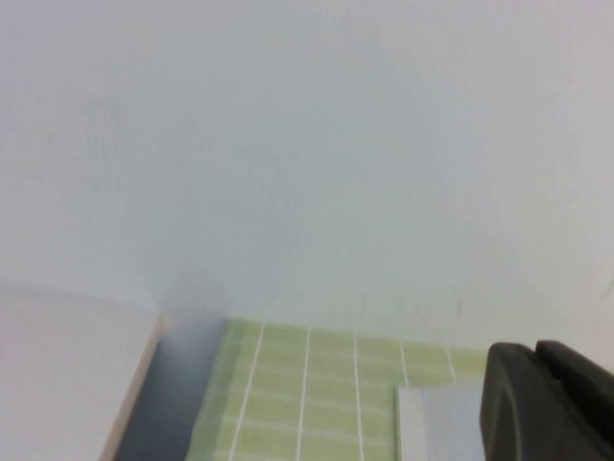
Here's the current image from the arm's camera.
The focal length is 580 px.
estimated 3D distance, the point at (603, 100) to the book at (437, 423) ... 12.2 inches
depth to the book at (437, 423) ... 19.0 inches
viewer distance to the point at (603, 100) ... 19.8 inches
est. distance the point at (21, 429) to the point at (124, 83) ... 11.7 inches
